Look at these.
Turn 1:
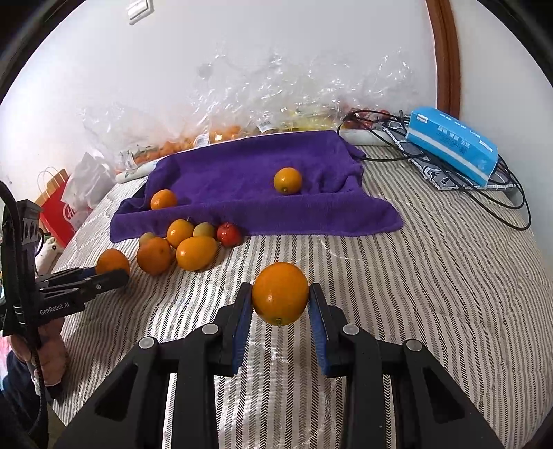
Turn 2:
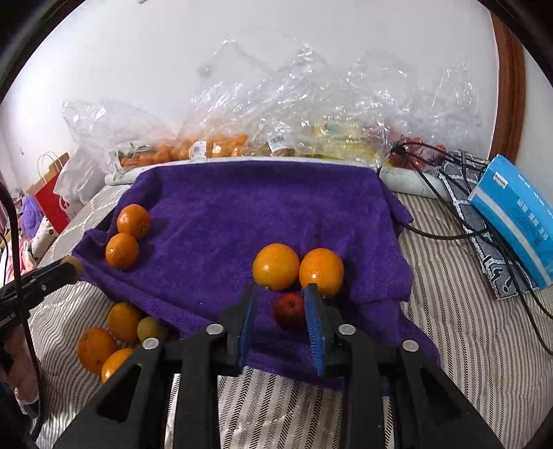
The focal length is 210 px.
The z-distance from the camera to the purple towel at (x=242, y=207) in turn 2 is 24.1 cm.
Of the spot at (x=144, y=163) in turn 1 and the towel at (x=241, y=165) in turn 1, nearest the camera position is the towel at (x=241, y=165) in turn 1.
